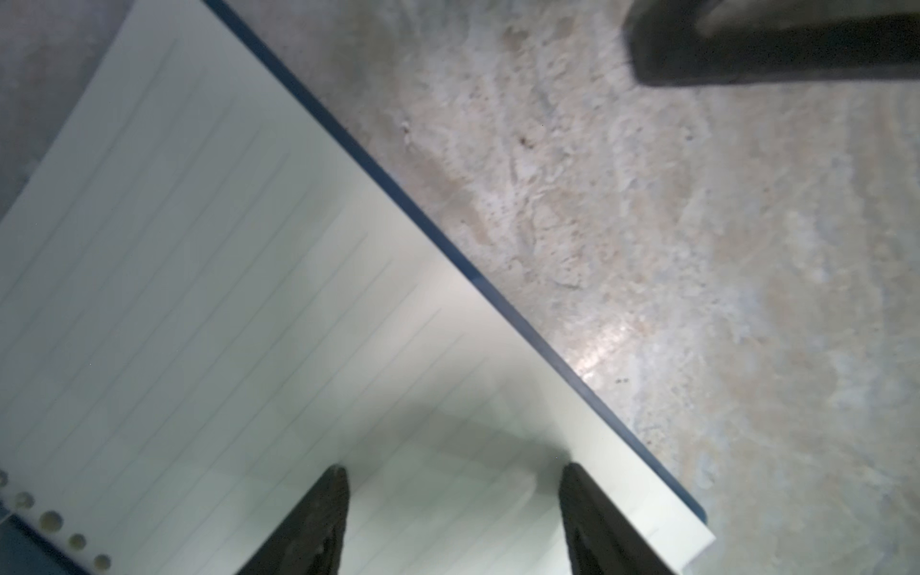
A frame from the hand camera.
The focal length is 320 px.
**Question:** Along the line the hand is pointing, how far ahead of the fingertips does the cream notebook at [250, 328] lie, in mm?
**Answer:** ~15 millimetres

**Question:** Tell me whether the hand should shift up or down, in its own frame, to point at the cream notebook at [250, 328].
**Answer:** up

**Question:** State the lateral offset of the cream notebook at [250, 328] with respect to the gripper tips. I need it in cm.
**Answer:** 5.8 centimetres to the left

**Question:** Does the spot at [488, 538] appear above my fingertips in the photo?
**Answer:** no

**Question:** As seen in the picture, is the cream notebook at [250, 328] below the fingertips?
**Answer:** no

